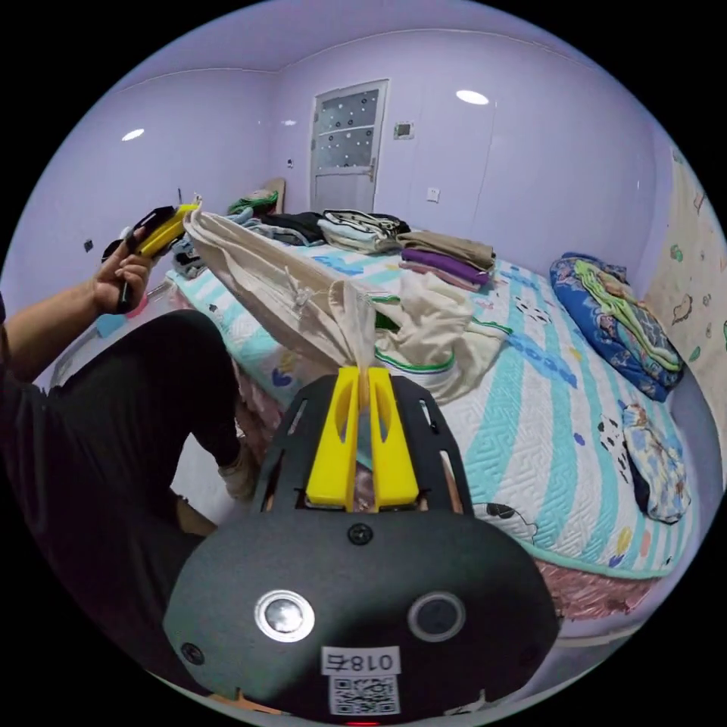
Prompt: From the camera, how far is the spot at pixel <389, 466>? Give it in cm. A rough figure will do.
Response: Around 7 centimetres.

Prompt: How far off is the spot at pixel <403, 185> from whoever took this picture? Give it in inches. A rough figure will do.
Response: 50 inches, roughly.

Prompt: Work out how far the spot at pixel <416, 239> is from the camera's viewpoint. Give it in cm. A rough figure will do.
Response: About 65 centimetres from the camera.

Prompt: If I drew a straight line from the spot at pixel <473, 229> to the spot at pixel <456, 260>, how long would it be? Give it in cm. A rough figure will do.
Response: Somewhere around 96 centimetres.

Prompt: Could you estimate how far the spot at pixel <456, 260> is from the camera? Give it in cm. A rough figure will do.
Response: Around 63 centimetres.

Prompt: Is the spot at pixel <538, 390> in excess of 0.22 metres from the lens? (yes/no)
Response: yes

